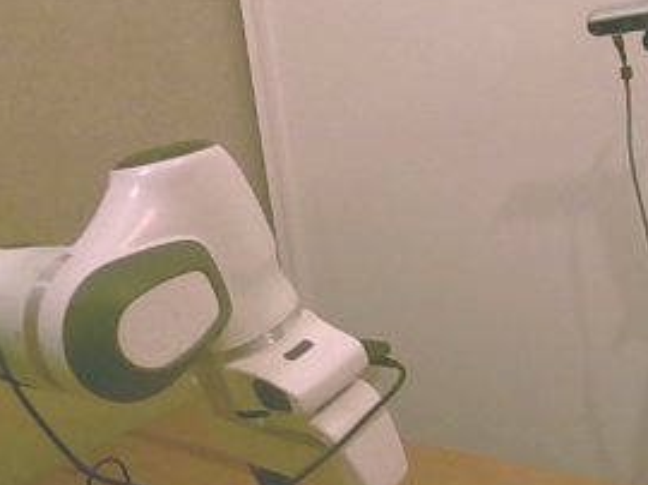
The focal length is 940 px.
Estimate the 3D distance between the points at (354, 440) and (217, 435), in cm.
18.3
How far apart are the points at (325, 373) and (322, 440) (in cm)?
5.7
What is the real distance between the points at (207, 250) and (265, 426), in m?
0.164
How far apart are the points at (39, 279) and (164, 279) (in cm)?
8.5
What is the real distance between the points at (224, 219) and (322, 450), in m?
0.168
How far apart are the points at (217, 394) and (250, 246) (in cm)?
10.9
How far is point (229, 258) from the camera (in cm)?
59.4
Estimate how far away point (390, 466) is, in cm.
61.5
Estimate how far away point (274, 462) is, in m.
0.693
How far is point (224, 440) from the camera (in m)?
0.741
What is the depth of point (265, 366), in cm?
61.0
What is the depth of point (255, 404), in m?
0.622
